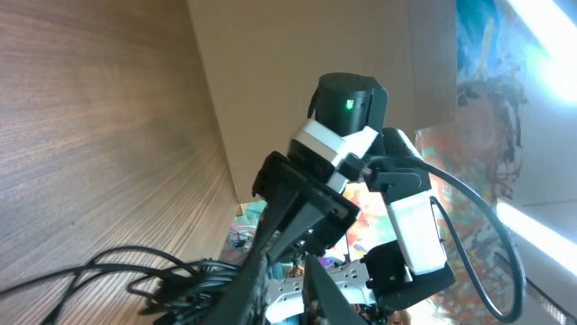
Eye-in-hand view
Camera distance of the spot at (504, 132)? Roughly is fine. around 247 cm
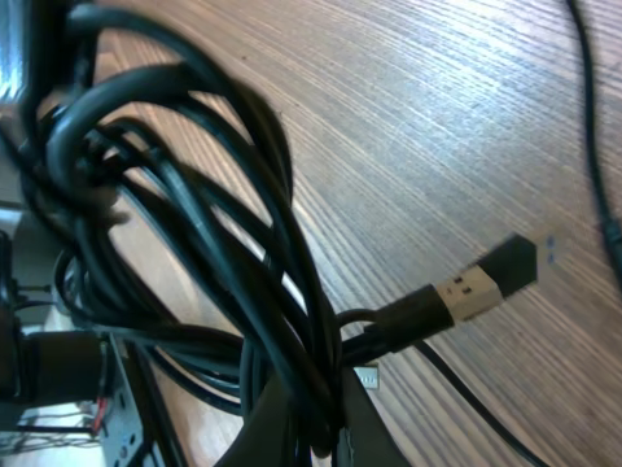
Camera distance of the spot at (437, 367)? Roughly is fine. around 20 cm
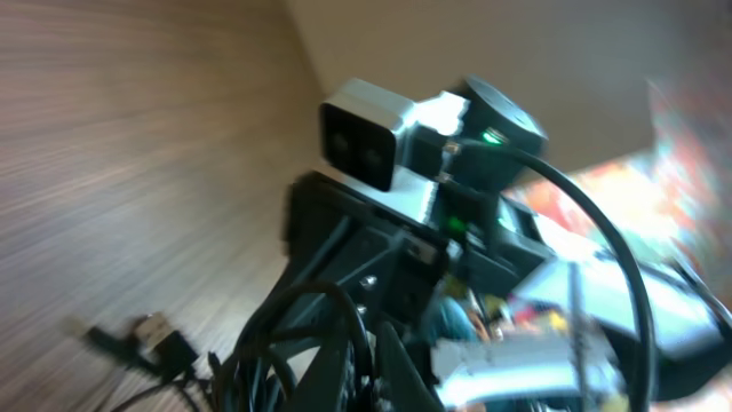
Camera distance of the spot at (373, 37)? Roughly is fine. around 79 cm
